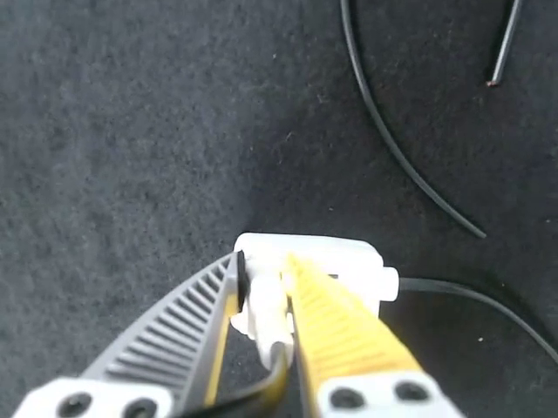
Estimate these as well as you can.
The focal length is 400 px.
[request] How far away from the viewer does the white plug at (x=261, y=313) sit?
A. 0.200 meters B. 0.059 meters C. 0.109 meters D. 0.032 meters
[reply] C
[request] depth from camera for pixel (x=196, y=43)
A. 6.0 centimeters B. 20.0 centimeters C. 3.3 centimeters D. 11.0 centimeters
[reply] D
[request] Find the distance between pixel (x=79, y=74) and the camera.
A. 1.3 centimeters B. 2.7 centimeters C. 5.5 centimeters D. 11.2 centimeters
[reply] D
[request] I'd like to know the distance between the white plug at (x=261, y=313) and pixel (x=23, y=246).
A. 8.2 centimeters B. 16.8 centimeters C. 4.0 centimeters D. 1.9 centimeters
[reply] A
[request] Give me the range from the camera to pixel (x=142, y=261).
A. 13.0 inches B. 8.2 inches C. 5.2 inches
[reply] C
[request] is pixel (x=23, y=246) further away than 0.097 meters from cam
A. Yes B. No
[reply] A
